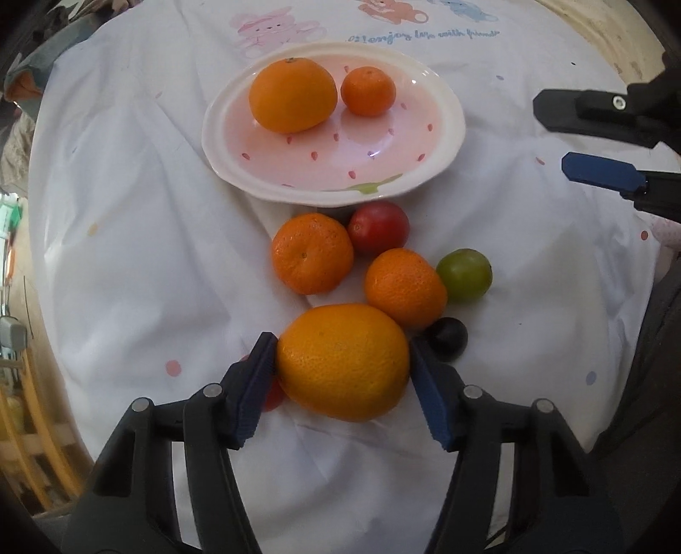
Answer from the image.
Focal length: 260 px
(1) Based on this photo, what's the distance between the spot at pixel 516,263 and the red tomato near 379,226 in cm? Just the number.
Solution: 9.4
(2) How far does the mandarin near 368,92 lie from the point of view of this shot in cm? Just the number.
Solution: 15.8
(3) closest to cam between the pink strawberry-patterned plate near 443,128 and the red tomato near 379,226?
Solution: red tomato
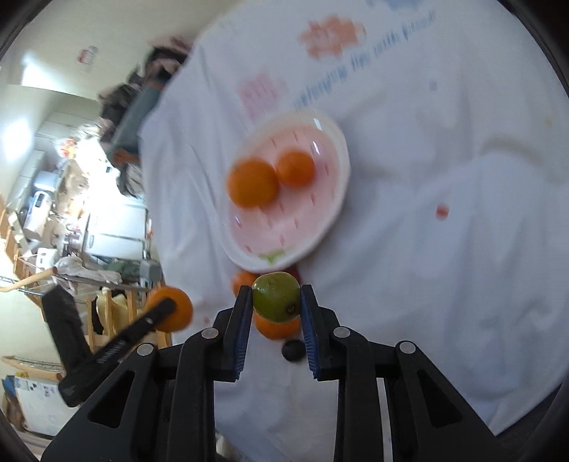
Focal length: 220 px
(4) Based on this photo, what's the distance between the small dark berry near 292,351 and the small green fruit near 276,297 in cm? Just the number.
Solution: 9.7
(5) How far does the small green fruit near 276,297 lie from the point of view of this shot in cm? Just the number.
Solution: 11.9
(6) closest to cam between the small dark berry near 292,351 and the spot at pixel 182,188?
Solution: small dark berry near 292,351
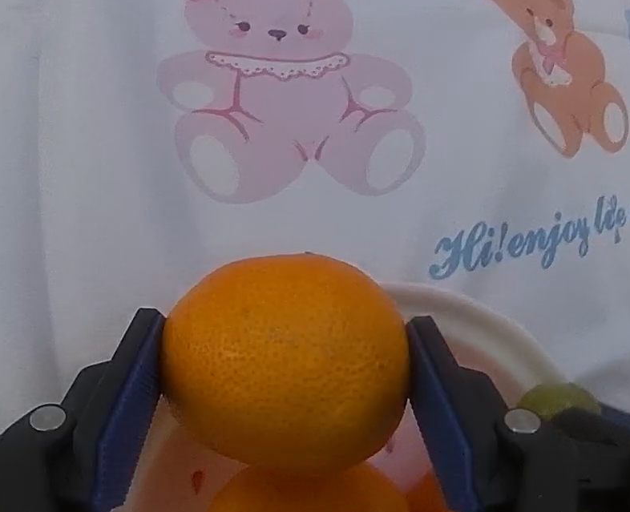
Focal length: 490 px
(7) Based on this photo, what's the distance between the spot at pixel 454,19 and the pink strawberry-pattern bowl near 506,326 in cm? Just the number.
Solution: 15.8
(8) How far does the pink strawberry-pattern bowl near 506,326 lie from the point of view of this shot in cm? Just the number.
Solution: 18.1
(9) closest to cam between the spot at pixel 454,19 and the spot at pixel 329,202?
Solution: spot at pixel 329,202
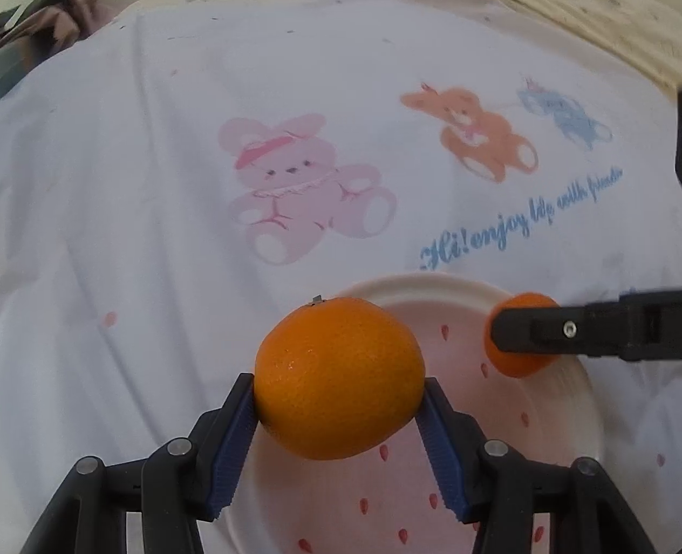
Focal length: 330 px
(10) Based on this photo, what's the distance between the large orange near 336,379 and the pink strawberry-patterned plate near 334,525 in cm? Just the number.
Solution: 9.8
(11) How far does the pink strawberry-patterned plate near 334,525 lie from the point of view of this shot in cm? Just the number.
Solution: 12.8
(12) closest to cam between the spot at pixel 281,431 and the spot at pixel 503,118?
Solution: spot at pixel 281,431
